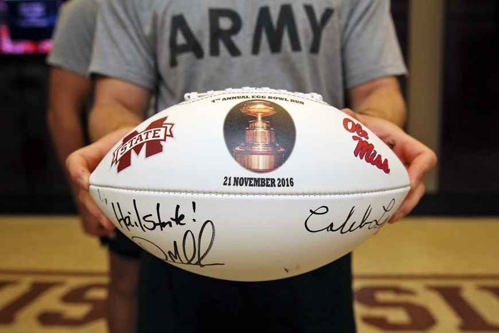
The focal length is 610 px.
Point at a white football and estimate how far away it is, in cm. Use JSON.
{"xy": [250, 184], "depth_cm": 50.2}
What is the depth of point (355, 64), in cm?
70.1
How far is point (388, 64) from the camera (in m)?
0.698
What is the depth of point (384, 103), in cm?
68.3
